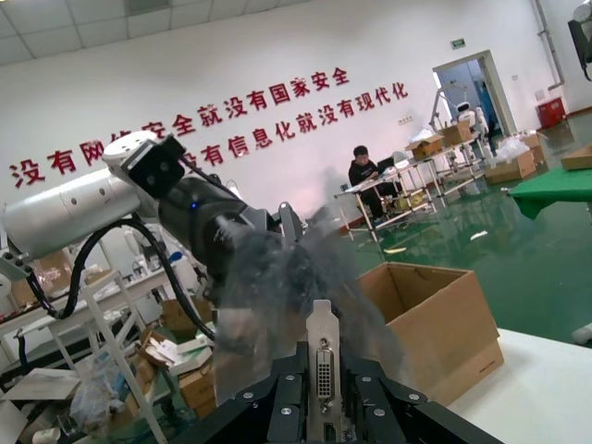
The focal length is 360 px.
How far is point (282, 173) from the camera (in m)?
5.149
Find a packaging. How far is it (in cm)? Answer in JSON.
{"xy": [435, 307], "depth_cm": 54.4}
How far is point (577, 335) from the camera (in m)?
1.554
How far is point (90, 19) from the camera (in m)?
3.942
